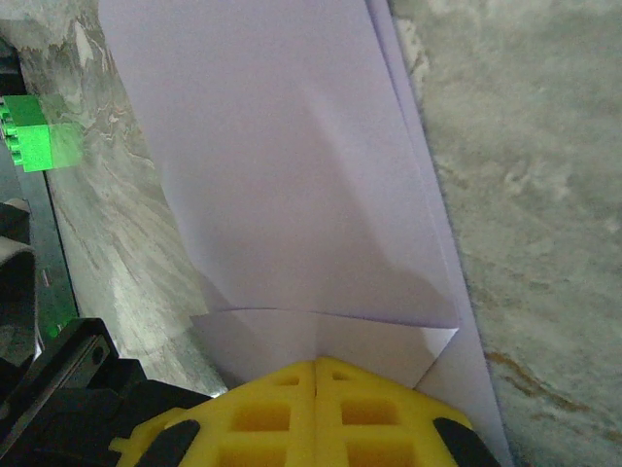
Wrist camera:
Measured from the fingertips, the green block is 29.0 centimeters away.
